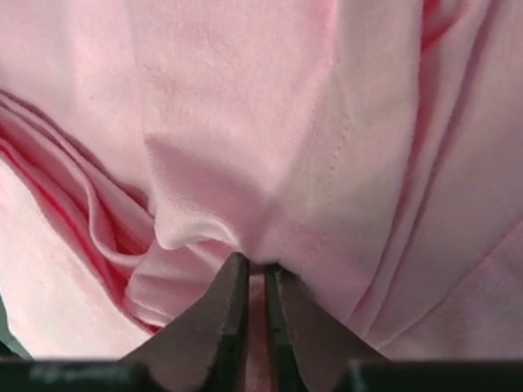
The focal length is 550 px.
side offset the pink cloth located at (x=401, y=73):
2.6 cm to the right.
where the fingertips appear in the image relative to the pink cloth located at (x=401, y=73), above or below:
Below.
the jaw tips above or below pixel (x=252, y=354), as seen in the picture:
Above.
